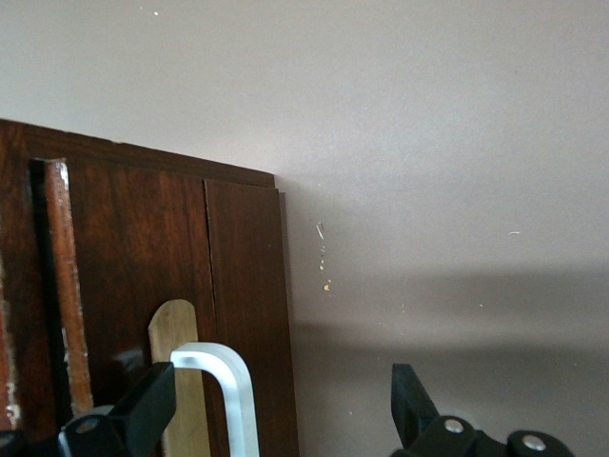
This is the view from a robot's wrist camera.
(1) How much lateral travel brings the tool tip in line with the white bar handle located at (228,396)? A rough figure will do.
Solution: My estimate is 0.02m to the left.
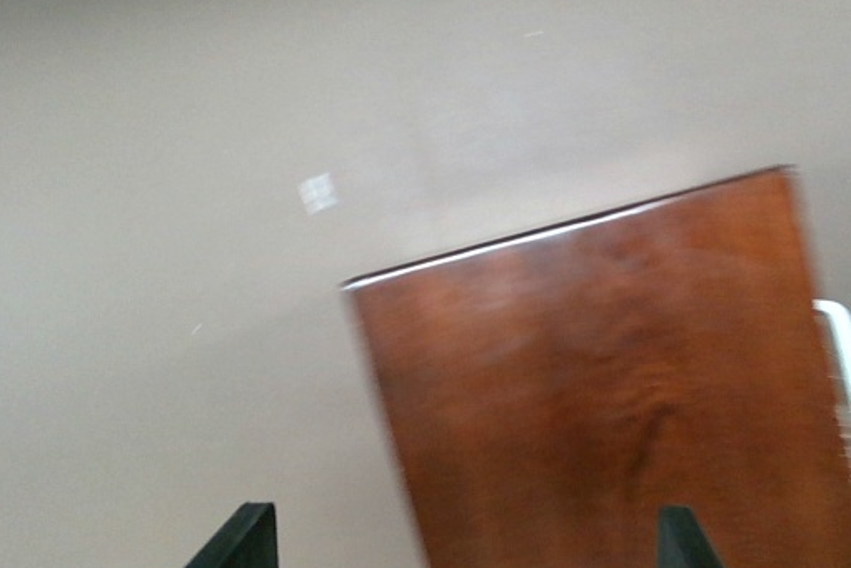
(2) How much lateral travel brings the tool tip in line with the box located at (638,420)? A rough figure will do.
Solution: My estimate is 0.08m to the right.
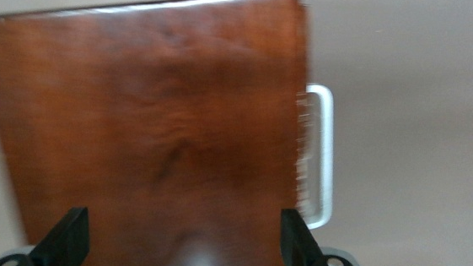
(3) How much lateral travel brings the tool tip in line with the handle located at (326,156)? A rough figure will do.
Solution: My estimate is 0.20m to the right.
